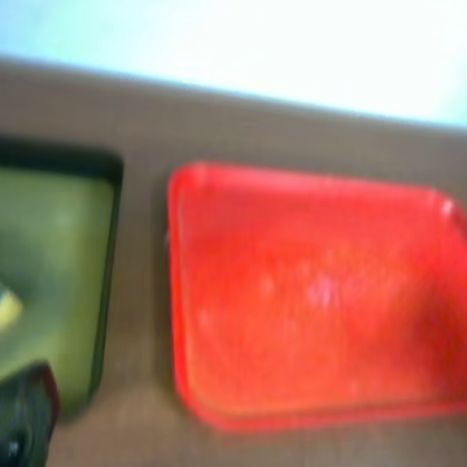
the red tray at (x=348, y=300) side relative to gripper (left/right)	Right.
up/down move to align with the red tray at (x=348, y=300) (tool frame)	Down by 0.182 meters.
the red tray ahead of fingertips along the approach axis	0.293 meters.
